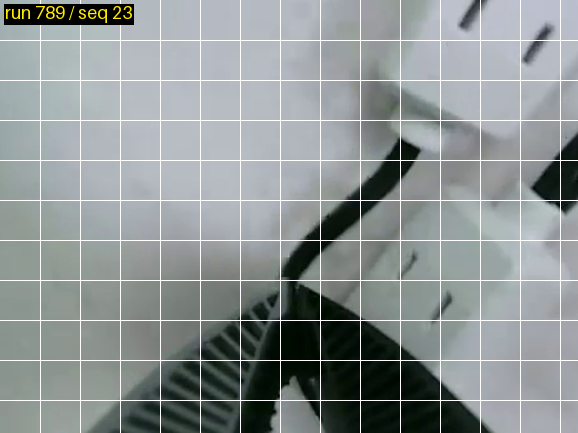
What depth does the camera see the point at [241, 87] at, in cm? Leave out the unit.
9.1
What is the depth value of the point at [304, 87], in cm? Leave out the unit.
9.1
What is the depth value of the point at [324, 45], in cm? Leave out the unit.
8.7
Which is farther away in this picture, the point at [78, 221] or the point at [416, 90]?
point at [78, 221]
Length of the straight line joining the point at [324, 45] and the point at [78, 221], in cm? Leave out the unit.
5.5
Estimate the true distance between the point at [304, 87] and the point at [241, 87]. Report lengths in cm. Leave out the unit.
1.0
